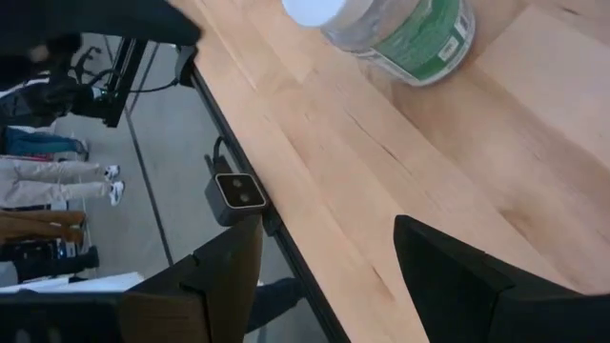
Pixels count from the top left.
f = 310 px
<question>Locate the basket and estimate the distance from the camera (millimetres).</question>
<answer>I can't spot any basket.</answer>
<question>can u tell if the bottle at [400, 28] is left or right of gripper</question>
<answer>right</answer>
